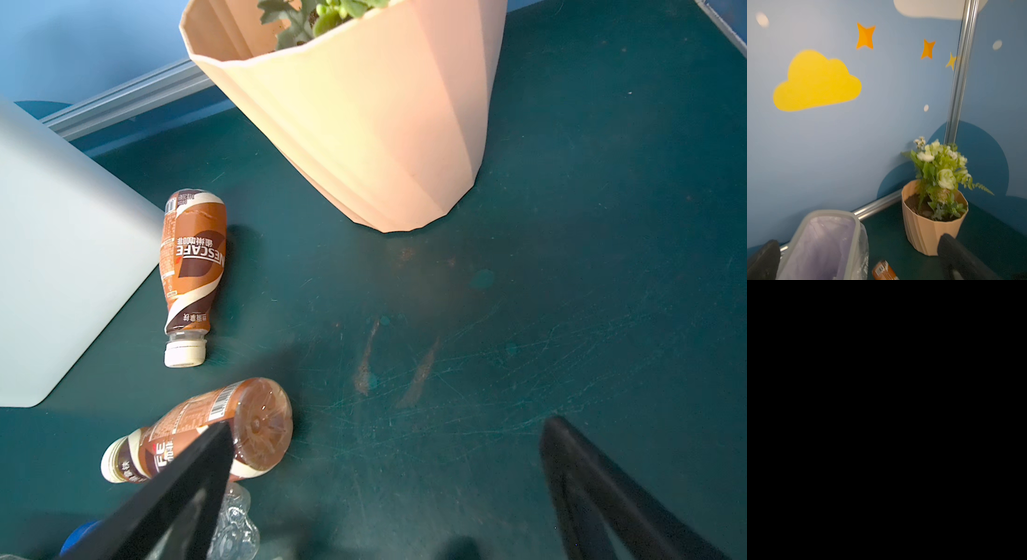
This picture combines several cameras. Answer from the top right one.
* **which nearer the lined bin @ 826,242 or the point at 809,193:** lined bin @ 826,242
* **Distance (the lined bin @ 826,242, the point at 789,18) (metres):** 0.486
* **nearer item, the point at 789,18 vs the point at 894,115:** point at 789,18
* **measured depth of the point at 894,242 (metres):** 0.580
